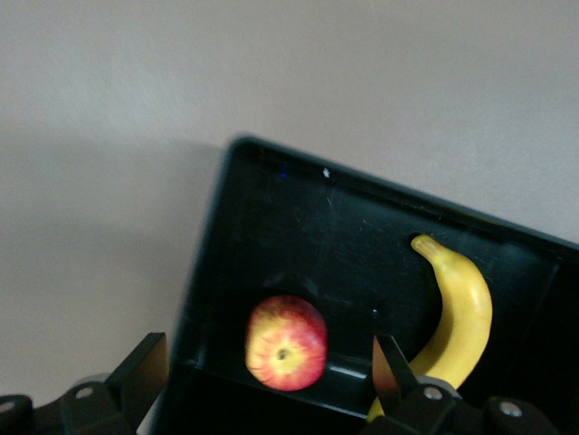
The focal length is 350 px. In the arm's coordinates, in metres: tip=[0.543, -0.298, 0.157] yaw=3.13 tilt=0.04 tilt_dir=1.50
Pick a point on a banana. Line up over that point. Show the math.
Banana: pixel (460, 314)
Spot straight below the gripper: (281, 265)
Offset right in the picture ≈ 0.149 m
Offset up in the picture ≈ -0.034 m
Picture right, in the arm's axes = (cos(yaw), sin(yaw)) = (cos(3.13), sin(3.13)) = (-1.000, 0.012)
Picture up, in the arm's axes = (-sin(yaw), cos(yaw)) = (-0.012, -1.000)
Move = offset right × picture right + offset up × picture up = 0.149 × (-1.000, 0.012) + (-0.034) × (-0.012, -1.000) = (-0.149, 0.036) m
New position = tip + move = (0.543, -0.298) + (-0.149, 0.036) = (0.394, -0.262) m
Distance to move = √((-0.149)² + 0.036²) = 0.153 m
Lined up already (within 0.02 m)? 0.153 ≥ 0.02, so no
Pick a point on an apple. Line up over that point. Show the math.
Apple: pixel (285, 341)
Spot straight below the gripper: (281, 265)
Offset right in the picture ≈ 0.005 m
Offset up in the picture ≈ -0.044 m
Picture right, in the arm's axes = (cos(yaw), sin(yaw)) = (cos(3.13), sin(3.13)) = (-1.000, 0.012)
Picture up, in the arm's axes = (-sin(yaw), cos(yaw)) = (-0.012, -1.000)
Move = offset right × picture right + offset up × picture up = 0.005 × (-1.000, 0.012) + (-0.044) × (-0.012, -1.000) = (-0.004, 0.044) m
New position = tip + move = (0.543, -0.298) + (-0.004, 0.044) = (0.539, -0.254) m
Distance to move = √((-0.004)² + 0.044²) = 0.044 m
Lined up already (within 0.02 m)? 0.044 ≥ 0.02, so no
